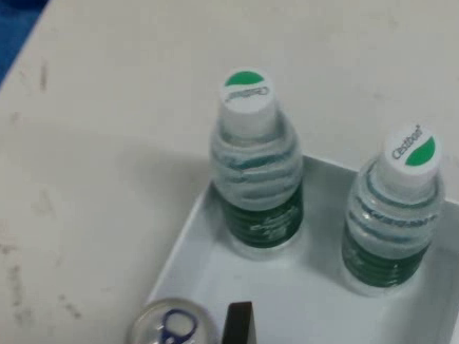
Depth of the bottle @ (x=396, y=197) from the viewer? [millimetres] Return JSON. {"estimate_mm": 353}
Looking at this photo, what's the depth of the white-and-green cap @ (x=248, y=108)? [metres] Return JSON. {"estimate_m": 0.341}
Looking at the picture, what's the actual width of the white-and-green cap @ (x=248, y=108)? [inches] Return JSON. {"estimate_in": 1.2}
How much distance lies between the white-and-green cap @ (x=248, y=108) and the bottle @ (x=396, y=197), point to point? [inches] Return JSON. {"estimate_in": 3.7}
